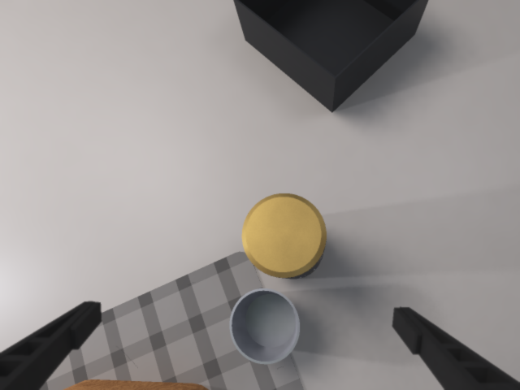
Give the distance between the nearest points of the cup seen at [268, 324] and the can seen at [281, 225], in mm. 13
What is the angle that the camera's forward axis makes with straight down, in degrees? 17
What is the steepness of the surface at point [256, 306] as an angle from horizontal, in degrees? 1
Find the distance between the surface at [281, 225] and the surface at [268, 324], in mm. 144
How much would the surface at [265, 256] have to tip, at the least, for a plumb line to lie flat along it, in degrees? 90
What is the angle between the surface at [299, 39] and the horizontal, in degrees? 0
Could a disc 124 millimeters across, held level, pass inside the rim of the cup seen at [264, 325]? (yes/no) no
